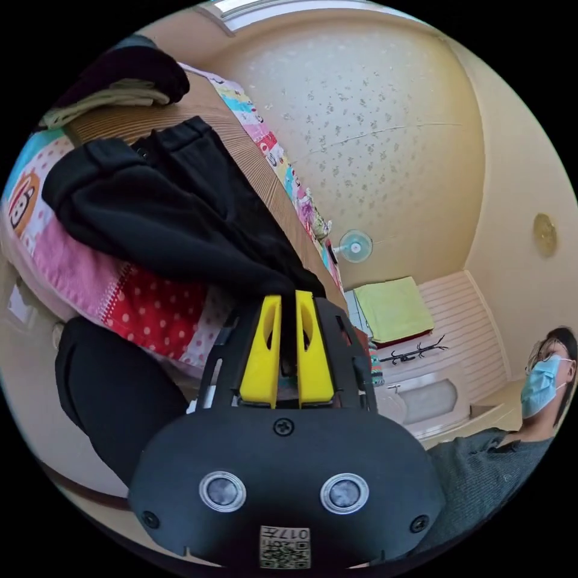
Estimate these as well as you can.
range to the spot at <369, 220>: 161cm
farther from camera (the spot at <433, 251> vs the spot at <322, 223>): the spot at <433, 251>
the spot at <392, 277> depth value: 227cm
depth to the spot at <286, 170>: 103cm
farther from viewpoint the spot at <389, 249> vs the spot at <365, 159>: the spot at <389, 249>
